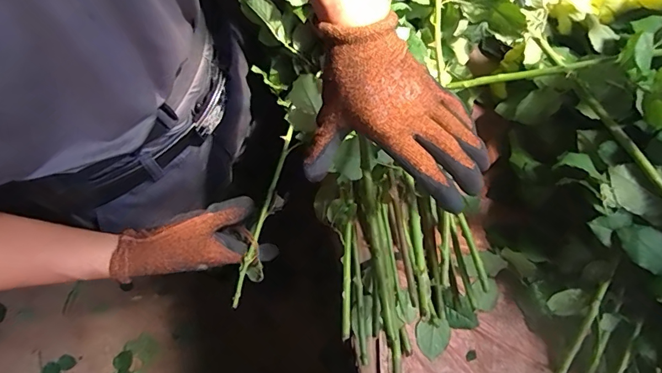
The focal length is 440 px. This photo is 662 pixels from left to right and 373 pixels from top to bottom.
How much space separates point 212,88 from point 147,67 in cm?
13.5

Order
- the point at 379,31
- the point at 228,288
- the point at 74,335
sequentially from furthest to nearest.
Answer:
1. the point at 74,335
2. the point at 228,288
3. the point at 379,31

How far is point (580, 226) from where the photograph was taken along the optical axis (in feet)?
1.637

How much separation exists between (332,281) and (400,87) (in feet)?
3.194

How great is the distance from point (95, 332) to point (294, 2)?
1.155m

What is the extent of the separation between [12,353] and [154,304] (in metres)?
0.415

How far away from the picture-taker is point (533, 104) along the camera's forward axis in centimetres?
53.1

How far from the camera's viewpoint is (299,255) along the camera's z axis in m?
1.249

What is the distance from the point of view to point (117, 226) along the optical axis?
1.540ft

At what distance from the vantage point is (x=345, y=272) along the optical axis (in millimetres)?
481

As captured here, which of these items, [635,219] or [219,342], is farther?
[219,342]

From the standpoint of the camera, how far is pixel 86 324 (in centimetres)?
124.6

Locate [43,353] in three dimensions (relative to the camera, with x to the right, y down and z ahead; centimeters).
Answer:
(-81.5, 47.5, 124.5)

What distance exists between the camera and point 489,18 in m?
0.494

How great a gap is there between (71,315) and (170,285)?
0.322m

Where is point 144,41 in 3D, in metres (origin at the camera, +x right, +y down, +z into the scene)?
(-0.132, -0.103, 0.313)

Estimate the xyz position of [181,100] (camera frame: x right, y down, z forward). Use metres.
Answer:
(-0.144, -0.083, 0.423)

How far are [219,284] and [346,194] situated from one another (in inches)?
28.65

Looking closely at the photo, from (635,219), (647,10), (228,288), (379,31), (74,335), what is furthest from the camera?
(74,335)

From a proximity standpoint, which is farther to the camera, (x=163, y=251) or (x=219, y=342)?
(x=219, y=342)

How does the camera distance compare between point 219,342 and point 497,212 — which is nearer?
point 497,212

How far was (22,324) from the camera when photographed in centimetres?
126.0

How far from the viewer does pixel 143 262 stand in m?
0.435
